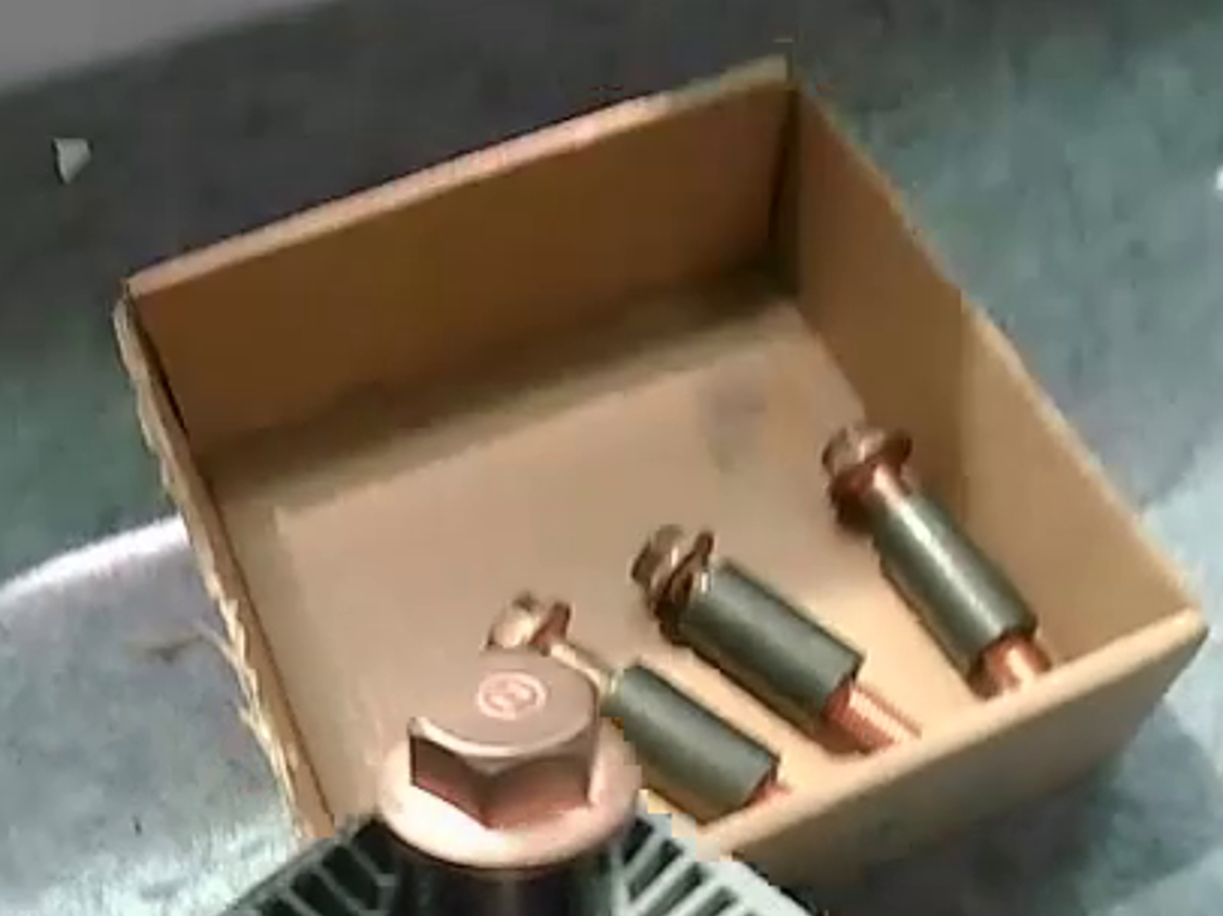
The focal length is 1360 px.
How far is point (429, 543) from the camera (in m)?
0.300
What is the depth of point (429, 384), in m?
0.318
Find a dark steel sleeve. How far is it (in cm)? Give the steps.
Pixel: (944, 577)
Endpoints: (892, 503), (995, 641)
Size in the image = sqrt((995 - 892)**2 + (641 - 503)**2) = 172 px
Actual size ~ 3.6 cm
Distance from the camera = focal length * actual size / size in the image = 1360 * 3.6 / 172 = 28.5 cm
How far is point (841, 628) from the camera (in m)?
0.288
